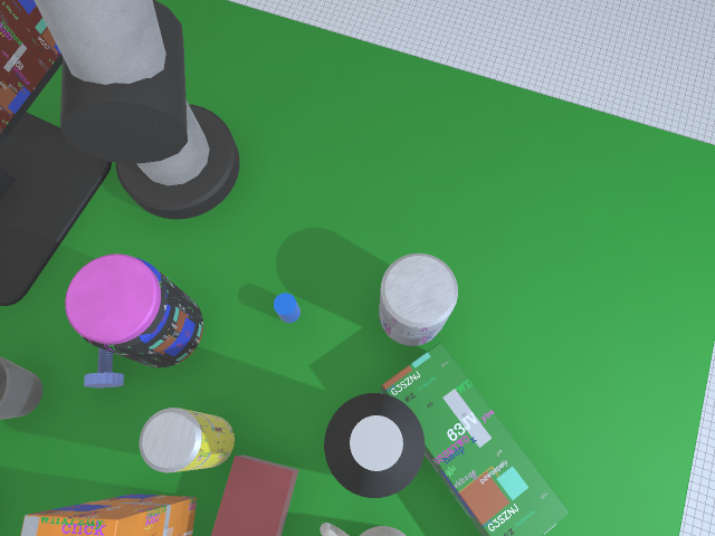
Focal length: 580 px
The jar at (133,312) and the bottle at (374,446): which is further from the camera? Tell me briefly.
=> Probably the jar.
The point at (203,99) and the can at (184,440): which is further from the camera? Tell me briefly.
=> Probably the point at (203,99).
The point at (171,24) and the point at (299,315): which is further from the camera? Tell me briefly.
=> Probably the point at (299,315).
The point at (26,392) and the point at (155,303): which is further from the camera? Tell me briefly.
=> Probably the point at (26,392).
